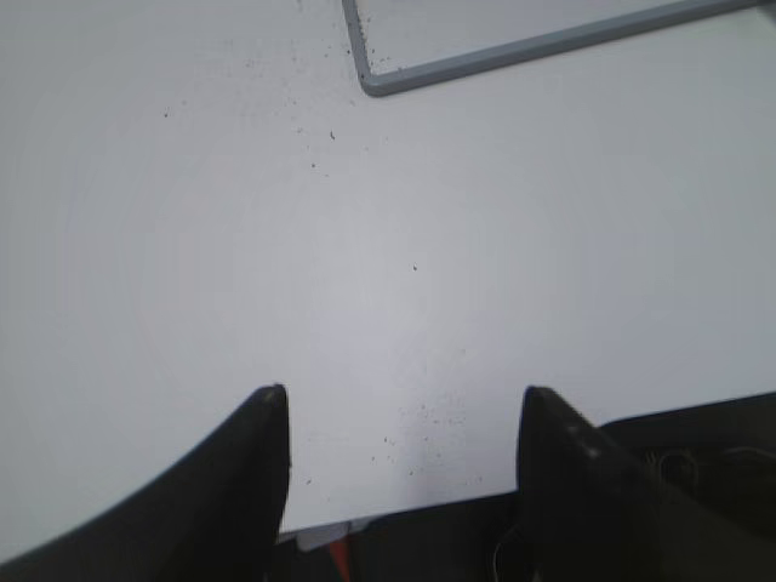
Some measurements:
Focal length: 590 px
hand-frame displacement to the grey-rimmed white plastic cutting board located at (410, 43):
0.7 centimetres to the right, 7.7 centimetres up and 28.6 centimetres forward
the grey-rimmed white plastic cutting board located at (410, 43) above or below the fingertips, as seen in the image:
above
